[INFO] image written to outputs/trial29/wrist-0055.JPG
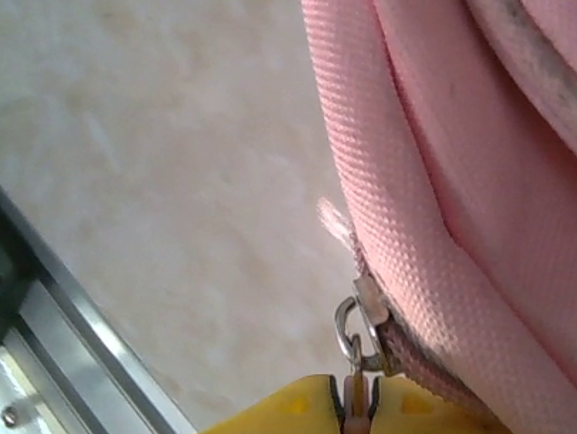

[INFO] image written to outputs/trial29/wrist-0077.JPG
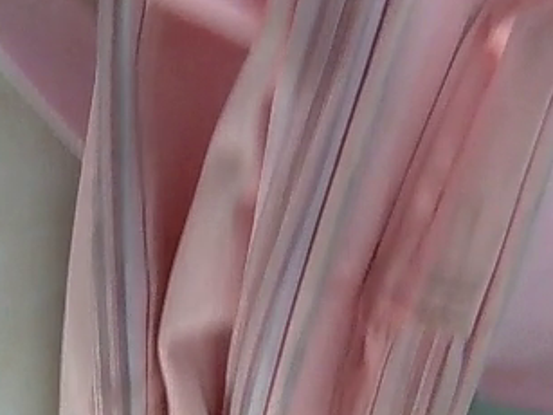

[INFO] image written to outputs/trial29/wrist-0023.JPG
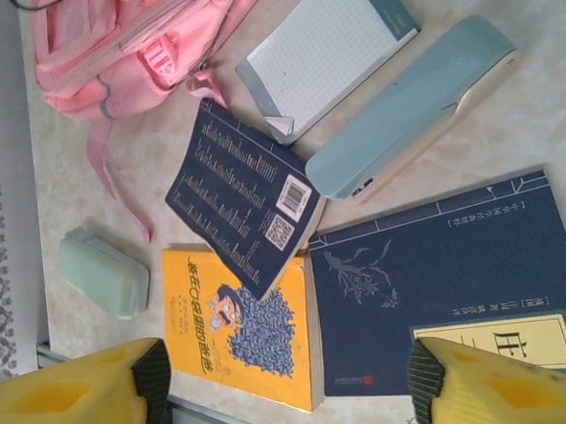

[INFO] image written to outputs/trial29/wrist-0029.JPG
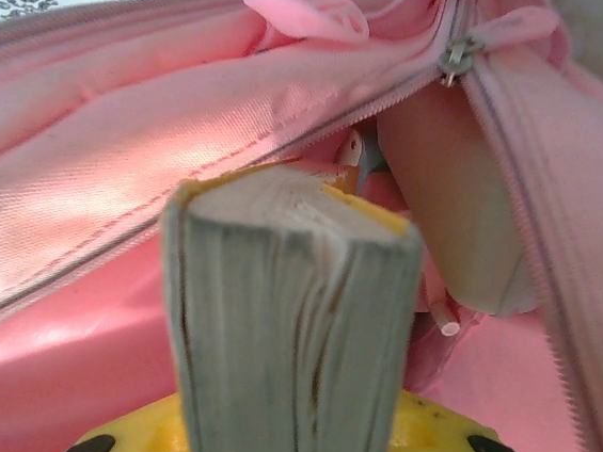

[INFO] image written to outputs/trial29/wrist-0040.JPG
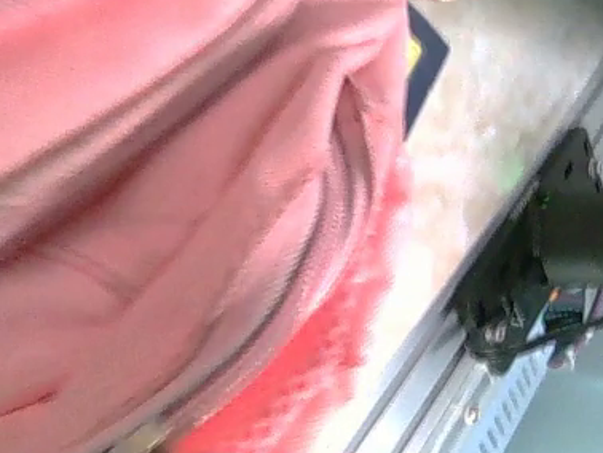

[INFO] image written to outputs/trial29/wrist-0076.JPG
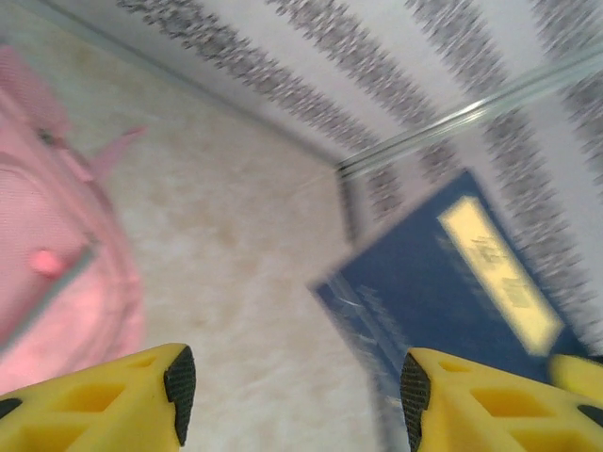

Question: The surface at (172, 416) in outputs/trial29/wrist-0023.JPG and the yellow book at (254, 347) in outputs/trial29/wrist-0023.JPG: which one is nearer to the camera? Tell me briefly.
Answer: The yellow book at (254, 347) in outputs/trial29/wrist-0023.JPG is nearer the lens.

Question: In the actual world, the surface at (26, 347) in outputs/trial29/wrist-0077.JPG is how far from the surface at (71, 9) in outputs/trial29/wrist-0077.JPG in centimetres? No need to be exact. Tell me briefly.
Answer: The distance is about 9 centimeters.

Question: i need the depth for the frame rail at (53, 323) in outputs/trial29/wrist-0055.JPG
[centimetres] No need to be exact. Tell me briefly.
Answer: The depth is 25 centimeters.

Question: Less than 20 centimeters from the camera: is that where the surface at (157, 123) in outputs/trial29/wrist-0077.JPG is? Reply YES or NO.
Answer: YES.

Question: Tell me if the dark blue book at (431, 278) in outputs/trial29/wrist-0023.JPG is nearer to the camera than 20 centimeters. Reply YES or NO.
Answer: NO.

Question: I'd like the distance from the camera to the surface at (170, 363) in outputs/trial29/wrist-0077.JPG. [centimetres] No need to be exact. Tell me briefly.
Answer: About 14 centimeters from the camera.

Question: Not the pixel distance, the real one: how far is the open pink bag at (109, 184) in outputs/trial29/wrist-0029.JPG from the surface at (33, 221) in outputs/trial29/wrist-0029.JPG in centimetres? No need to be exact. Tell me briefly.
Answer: Straight line: 2 centimeters.

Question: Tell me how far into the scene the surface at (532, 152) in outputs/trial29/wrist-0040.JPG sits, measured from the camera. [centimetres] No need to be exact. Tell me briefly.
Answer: Estimated at 43 centimeters.

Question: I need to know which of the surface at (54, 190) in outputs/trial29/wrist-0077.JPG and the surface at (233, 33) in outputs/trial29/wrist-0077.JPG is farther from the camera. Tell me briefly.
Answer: The surface at (54, 190) in outputs/trial29/wrist-0077.JPG is deeper.

